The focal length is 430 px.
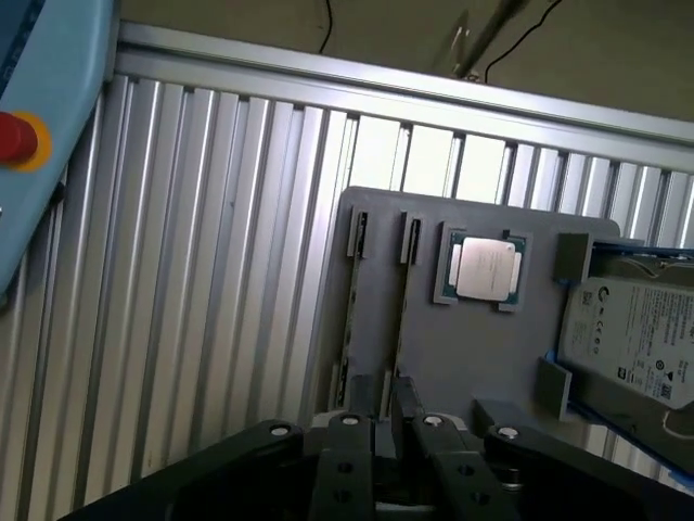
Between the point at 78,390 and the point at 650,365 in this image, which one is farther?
the point at 78,390

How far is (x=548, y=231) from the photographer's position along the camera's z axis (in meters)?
0.31

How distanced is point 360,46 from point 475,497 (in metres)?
1.21

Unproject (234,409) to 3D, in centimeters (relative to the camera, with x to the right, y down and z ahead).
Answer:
(-8.3, 10.8, 31.9)

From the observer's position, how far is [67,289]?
1.021 ft

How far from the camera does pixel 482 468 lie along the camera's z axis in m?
0.08

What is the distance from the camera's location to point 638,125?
0.31 meters

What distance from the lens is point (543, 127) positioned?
0.31 meters

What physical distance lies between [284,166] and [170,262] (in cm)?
10.9

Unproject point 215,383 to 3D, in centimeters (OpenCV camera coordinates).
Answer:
(-9.7, 8.8, 31.7)

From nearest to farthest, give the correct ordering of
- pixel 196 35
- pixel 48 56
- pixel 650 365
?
pixel 650 365, pixel 48 56, pixel 196 35

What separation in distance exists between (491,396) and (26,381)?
346mm

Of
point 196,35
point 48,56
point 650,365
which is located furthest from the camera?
point 196,35

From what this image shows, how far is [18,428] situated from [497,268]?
1.210ft

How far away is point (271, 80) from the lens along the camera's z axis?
30.7 cm

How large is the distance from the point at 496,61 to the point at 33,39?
112.9cm

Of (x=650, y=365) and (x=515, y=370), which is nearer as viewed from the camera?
(x=650, y=365)

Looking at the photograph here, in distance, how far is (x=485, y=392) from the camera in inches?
12.42

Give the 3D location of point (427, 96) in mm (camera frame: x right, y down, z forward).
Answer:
(60, -124, 311)

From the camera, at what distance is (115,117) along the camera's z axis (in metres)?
0.31

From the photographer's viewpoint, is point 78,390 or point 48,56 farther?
point 78,390

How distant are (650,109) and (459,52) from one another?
54.9 centimetres

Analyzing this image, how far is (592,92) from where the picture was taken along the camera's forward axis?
1.14 metres
